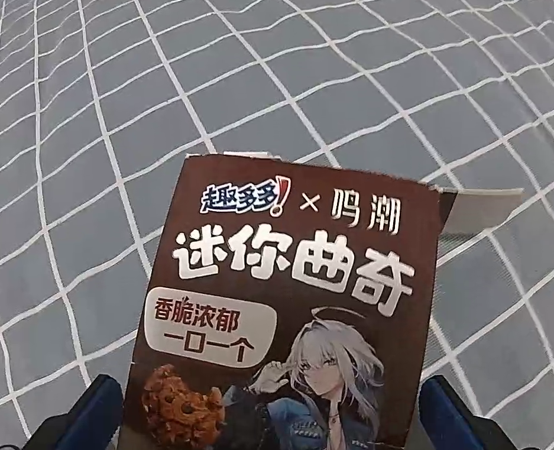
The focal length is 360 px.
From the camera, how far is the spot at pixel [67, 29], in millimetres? ~246 mm
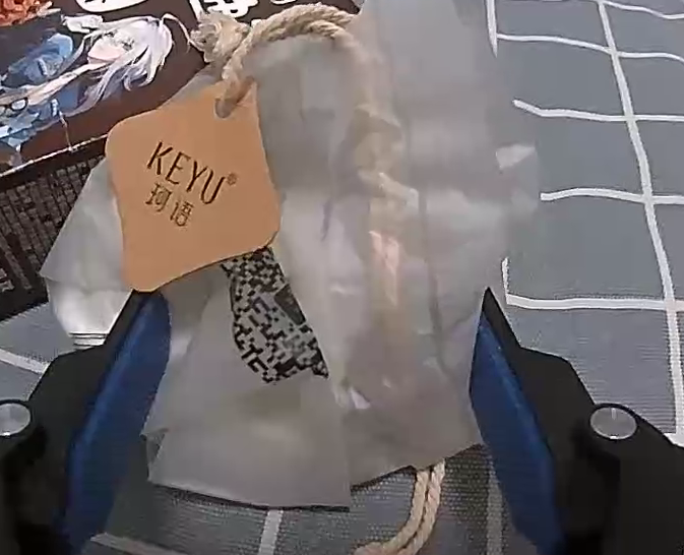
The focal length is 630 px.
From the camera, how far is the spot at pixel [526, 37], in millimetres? ~220 mm
